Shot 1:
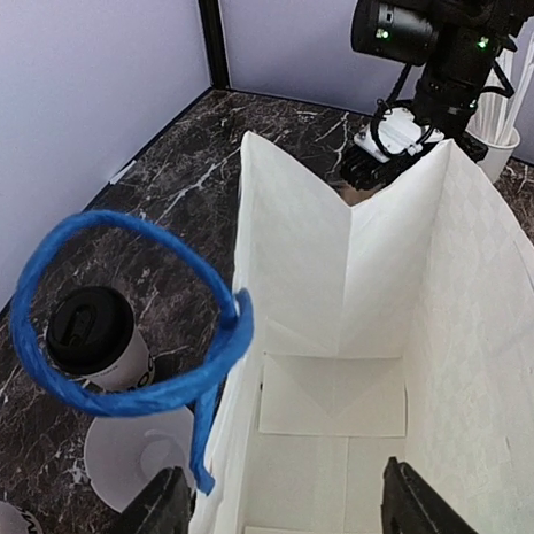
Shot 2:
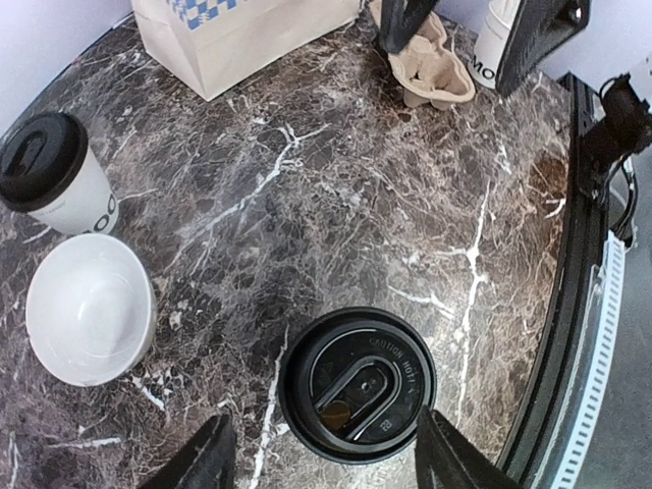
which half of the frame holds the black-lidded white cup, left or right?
left
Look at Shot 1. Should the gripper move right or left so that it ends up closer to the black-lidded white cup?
left
